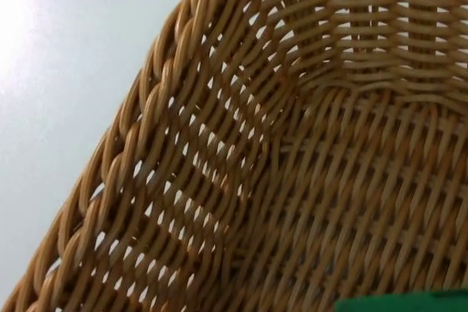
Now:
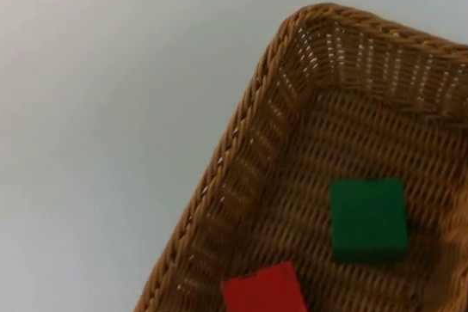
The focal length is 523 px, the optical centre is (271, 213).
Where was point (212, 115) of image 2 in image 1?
hidden
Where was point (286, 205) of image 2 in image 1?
out of view
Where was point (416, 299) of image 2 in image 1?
out of view
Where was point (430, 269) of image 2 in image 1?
out of view
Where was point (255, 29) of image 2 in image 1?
hidden
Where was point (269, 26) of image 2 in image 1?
hidden
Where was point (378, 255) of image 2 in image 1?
out of view
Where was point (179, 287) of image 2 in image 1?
out of view
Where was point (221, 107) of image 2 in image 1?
hidden
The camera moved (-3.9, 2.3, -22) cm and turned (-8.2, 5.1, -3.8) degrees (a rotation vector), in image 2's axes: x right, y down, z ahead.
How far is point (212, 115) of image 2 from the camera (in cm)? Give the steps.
Same point in image 1: hidden, so can't triangulate
Depth ~ 44.3 cm
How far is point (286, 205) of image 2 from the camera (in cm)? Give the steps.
Same point in image 1: out of view, so can't triangulate
Depth ~ 40.3 cm
